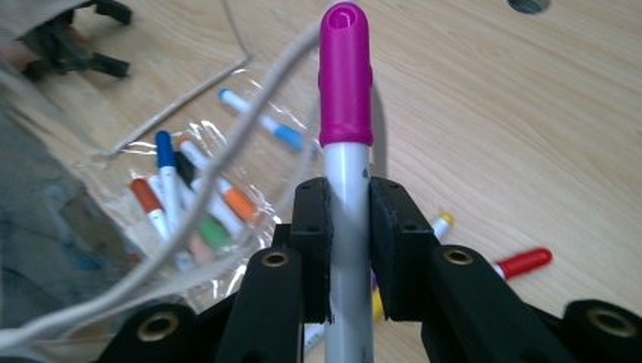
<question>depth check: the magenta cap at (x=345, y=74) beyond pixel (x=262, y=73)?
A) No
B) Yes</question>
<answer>A)</answer>
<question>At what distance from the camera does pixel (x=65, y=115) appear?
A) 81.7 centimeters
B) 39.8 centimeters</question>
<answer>B)</answer>
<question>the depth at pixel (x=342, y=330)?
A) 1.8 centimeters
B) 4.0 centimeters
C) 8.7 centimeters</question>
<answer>C)</answer>
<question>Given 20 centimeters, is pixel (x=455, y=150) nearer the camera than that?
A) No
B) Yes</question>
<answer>A)</answer>
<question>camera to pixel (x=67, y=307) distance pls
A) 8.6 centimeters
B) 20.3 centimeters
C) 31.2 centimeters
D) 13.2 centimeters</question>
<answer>C)</answer>
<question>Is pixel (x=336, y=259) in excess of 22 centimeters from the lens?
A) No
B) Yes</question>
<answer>A)</answer>
